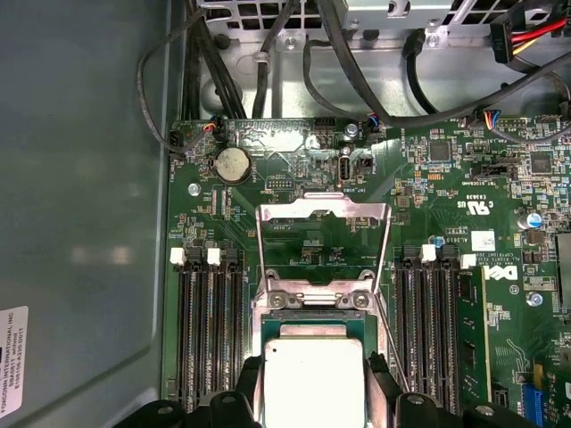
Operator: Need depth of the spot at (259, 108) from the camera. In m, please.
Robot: It's 0.230 m away.
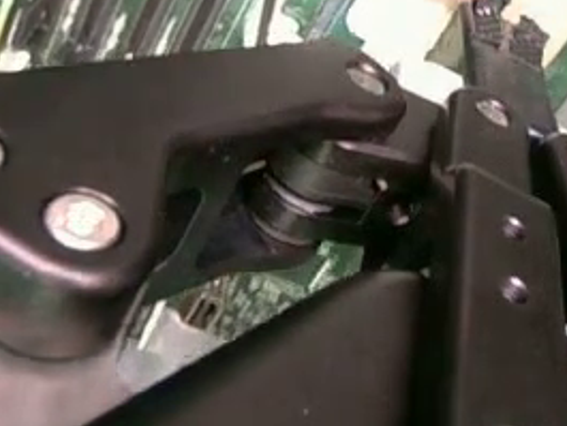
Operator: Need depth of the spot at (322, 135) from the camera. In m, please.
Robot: It's 0.107 m away.
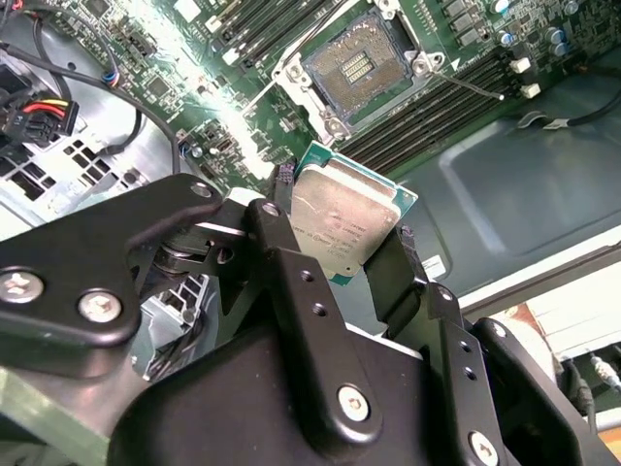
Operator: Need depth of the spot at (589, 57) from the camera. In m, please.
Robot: It's 0.255 m away.
